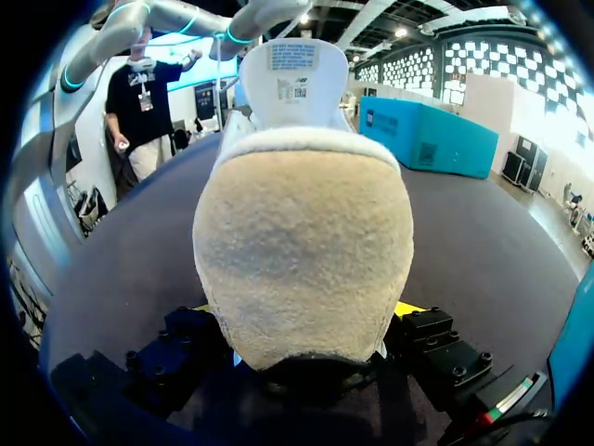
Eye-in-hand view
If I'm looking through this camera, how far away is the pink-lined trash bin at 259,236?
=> Not found.
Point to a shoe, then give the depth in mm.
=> 301,252, 50 mm
